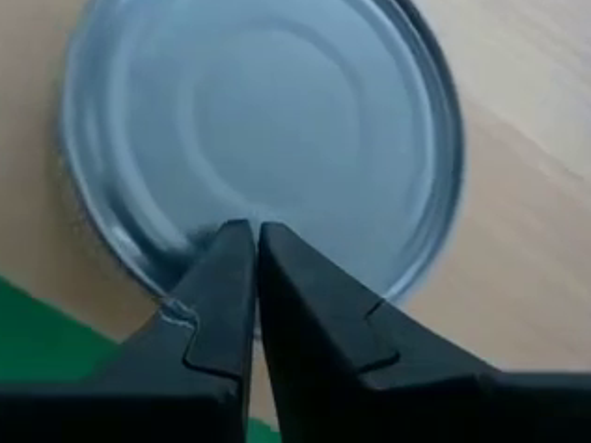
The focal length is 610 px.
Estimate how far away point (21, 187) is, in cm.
13.0
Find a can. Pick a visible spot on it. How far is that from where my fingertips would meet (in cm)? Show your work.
Where the fingertips would meet: pixel (266, 255), depth ≈ 10.9 cm
Can: pixel (258, 110), depth ≈ 13.0 cm
Ahead = object depth − fingertip depth = 13.0 − 10.9 = 2.1 cm
Right of the fingertips ≈ 0.0 cm
Down from the fingertips ≈ -2.7 cm
Straight-line distance = √(ahead² + right² + down²) = √(2.1² + 0.0² + (-2.7)²) = 3.4 cm
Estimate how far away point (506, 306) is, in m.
0.169
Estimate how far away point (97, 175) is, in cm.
11.9
